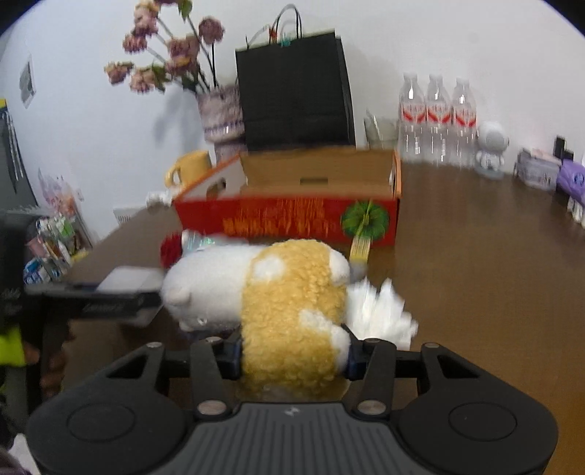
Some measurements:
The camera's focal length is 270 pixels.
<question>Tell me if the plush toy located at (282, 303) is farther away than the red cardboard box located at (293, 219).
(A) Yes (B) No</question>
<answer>B</answer>
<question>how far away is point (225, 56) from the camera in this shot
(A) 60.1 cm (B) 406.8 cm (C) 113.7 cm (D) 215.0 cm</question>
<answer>A</answer>
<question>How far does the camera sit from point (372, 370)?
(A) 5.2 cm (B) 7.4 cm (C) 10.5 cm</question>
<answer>B</answer>
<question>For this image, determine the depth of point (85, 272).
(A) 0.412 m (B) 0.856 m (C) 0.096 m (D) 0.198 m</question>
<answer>A</answer>
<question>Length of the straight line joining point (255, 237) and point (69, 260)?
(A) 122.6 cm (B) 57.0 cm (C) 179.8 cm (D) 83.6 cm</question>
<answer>C</answer>
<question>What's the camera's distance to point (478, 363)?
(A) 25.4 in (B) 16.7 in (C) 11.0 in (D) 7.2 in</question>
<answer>D</answer>
